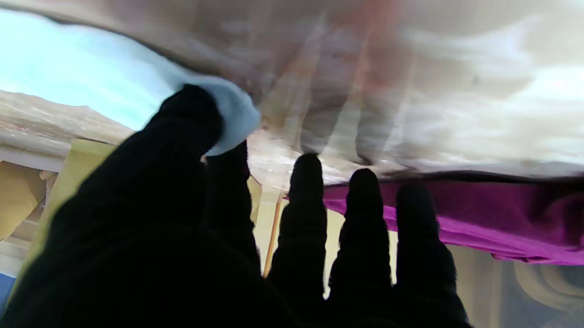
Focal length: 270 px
<question>Range to point (572, 156)? Measure in centimetres. Reply in plain English.</question>
<answer>Somewhere near 9.3 centimetres.</answer>
<question>From the camera, how far is the shorts at pixel (462, 217)? Measure in centimetres. Reply in plain English.</question>
<answer>13.4 centimetres from the camera.</answer>
<question>I want to know how far point (454, 178) is from the camera. Measure in centimetres. Reply in plain English.</question>
<answer>I'd say 14.4 centimetres.</answer>
<question>What's the z-distance of point (521, 115) from the camera? Measure in centimetres. Reply in plain English.</question>
<answer>The depth is 7.6 centimetres.</answer>
<question>Which is at a greater distance from the camera, point (478, 155) or point (523, 87)? Reply in plain English.</question>
<answer>That's point (478, 155).</answer>
<question>please estimate depth for point (488, 103)
Measure in centimetres. Reply in plain English.</question>
<answer>Roughly 7.3 centimetres from the viewpoint.</answer>
<question>Estimate the distance between the camera and point (352, 123). Measure in centimetres. Reply in plain English.</question>
<answer>Looks like 10.3 centimetres.</answer>
